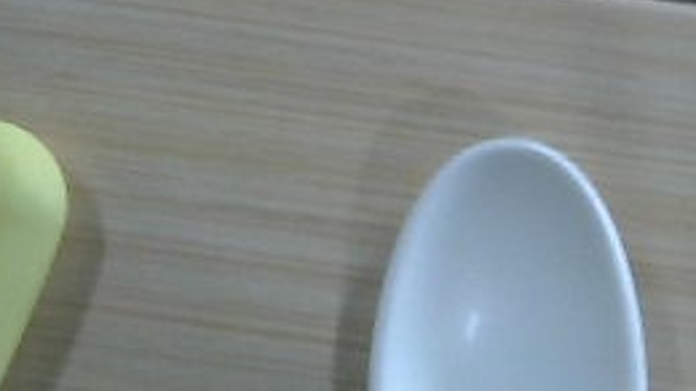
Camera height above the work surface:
16.4 centimetres
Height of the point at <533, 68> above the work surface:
0.0 centimetres
